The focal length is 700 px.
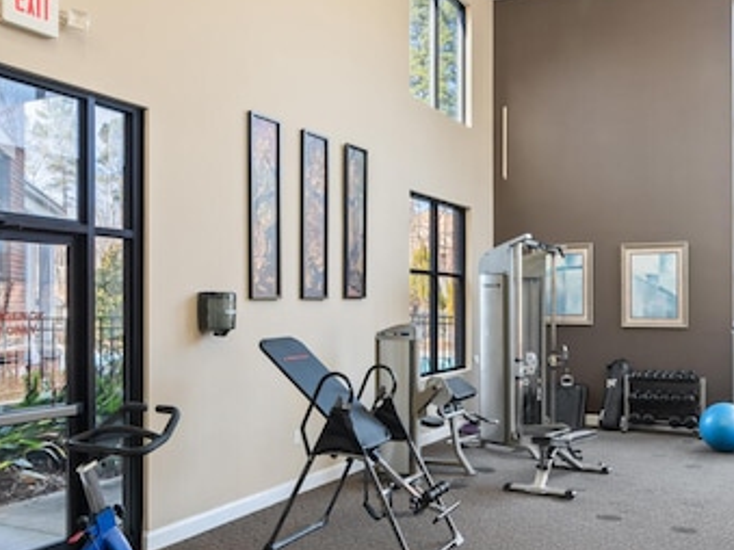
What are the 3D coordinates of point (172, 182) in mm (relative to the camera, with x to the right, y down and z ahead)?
(-1155, -558, 4530)

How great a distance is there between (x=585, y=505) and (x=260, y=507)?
231cm

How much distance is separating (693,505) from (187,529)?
135 inches

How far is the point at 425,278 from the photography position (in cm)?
736

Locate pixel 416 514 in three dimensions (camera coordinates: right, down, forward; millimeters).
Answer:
(349, 1606, 4619)

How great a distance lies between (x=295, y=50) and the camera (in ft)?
18.1

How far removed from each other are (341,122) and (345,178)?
1.55ft

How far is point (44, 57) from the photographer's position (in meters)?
3.87

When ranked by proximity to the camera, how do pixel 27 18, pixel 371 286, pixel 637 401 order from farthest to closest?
1. pixel 637 401
2. pixel 371 286
3. pixel 27 18

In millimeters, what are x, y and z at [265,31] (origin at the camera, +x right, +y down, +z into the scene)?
(-692, -1744, 5234)

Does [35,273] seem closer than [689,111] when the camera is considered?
Yes

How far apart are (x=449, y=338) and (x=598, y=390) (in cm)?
198

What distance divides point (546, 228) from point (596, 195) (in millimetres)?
734

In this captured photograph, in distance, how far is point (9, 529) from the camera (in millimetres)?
3804

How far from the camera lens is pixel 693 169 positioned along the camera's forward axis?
7.52 m

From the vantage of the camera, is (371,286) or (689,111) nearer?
(371,286)

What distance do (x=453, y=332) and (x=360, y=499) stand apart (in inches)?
122

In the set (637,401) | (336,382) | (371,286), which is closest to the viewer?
(336,382)

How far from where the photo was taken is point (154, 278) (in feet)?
14.4

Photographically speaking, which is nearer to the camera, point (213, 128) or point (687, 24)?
point (213, 128)

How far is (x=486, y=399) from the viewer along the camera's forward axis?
6.29 metres

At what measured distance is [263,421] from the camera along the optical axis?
5.10 metres

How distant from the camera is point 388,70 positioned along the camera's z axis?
21.8 ft
